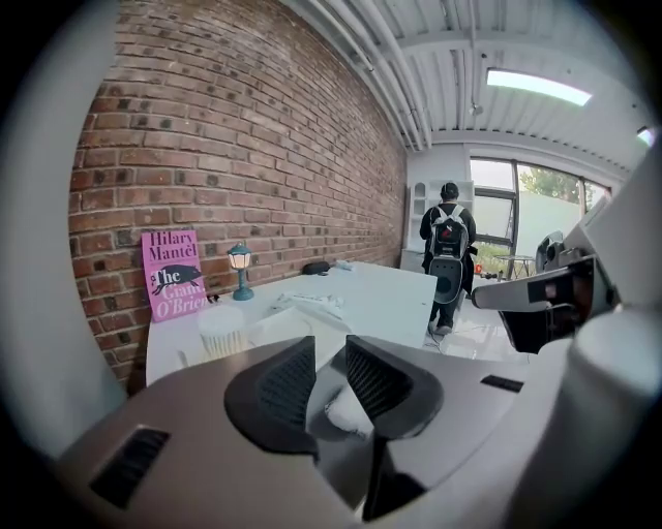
In the depth comparison of the small white ribbed cylinder at (x=220, y=329) and point (x=320, y=223), the closer one is the small white ribbed cylinder at (x=220, y=329).
In the depth comparison of point (x=371, y=258) and point (x=372, y=188), the closer one is point (x=372, y=188).
In the depth comparison of point (x=382, y=159) and point (x=220, y=147), the closer one is point (x=220, y=147).
